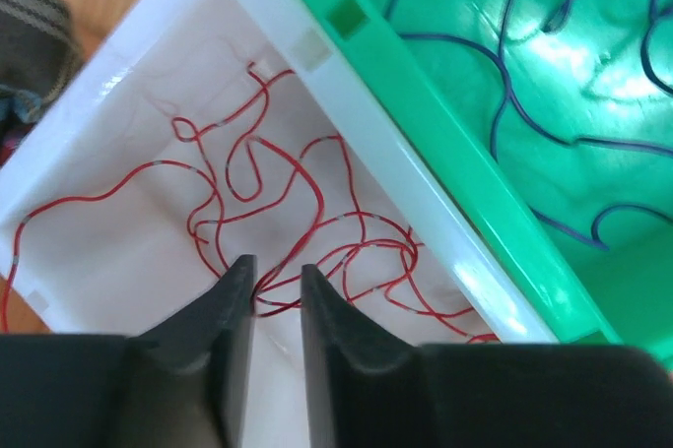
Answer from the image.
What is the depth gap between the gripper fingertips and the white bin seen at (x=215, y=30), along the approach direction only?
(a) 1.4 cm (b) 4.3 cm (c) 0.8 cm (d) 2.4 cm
d
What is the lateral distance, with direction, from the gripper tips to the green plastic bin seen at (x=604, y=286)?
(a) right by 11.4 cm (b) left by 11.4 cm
a
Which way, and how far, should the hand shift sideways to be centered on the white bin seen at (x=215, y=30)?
left by 1.6 cm
